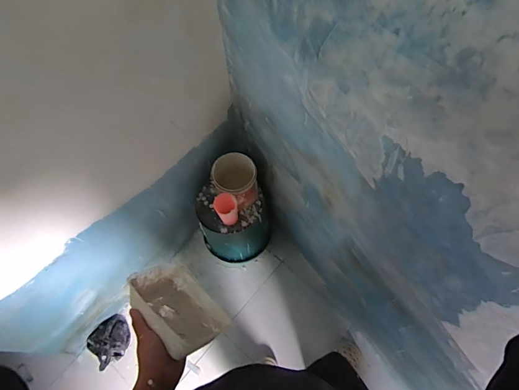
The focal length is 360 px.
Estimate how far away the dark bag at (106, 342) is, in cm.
150.1
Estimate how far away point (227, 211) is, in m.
1.263
